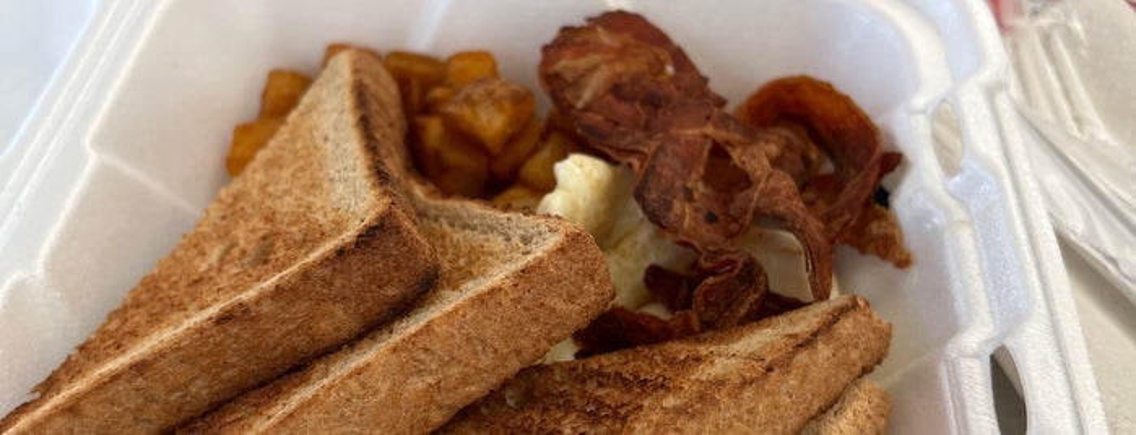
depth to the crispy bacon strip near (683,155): 31 cm.
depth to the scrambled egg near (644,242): 32 cm.
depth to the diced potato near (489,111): 32 cm.
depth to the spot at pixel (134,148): 33 cm.
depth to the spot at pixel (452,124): 33 cm.
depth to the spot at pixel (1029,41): 38 cm.
